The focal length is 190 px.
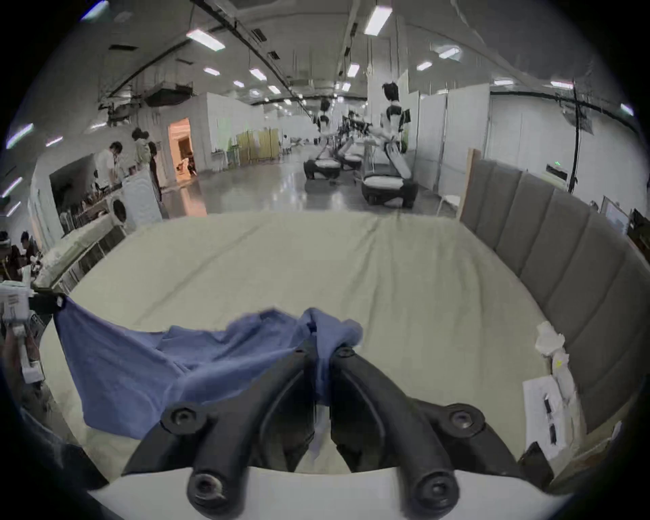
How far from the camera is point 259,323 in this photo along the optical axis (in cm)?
35.3

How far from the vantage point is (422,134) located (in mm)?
2814

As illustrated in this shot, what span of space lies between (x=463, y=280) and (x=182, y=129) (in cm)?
865.8

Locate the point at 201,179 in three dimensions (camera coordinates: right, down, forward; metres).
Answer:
(-3.965, -2.585, 5.008)

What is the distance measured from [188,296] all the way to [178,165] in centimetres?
828.5

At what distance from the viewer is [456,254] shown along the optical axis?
585 mm

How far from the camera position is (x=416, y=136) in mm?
3047

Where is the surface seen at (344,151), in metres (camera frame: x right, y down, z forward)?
(0.474, -2.659, 4.204)

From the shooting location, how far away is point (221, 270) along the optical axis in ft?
1.731

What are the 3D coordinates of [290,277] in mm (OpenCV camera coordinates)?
(-92, 44, 506)

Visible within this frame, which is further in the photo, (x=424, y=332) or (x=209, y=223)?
(x=209, y=223)

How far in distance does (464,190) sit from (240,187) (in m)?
3.948

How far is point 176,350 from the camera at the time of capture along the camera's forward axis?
0.931 ft

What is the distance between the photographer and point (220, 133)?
535.3cm

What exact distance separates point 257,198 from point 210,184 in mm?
2698

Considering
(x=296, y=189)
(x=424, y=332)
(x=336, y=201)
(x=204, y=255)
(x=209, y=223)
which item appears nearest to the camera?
(x=424, y=332)

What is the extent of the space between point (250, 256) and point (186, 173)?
8036mm

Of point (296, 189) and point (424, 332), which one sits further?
point (296, 189)

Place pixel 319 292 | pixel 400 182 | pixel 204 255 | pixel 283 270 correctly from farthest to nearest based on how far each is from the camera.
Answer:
pixel 400 182 > pixel 204 255 > pixel 283 270 > pixel 319 292

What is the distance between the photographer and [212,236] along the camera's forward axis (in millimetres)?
713

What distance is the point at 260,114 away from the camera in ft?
18.592

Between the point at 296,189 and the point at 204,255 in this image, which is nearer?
the point at 204,255

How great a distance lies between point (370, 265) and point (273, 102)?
26.051ft
